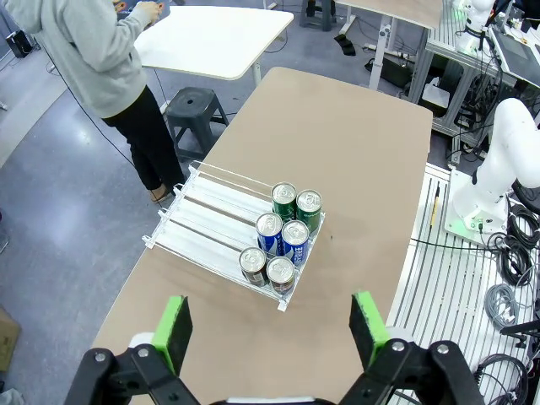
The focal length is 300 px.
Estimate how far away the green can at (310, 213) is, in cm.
58.8
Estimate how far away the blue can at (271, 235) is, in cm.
56.1
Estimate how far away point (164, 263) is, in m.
0.70
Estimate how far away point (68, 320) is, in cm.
145.9
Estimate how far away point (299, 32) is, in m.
2.77
